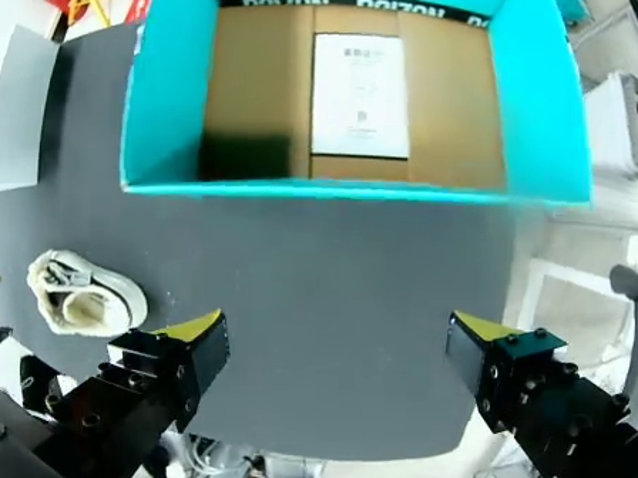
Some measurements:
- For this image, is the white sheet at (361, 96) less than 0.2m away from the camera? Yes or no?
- no
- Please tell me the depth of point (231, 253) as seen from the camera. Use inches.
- about 14.3in
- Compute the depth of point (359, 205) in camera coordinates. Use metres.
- about 0.347m
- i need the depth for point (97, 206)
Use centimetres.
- about 36.8cm
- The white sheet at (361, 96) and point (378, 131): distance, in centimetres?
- about 4.9cm
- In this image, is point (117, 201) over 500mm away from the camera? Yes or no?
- no
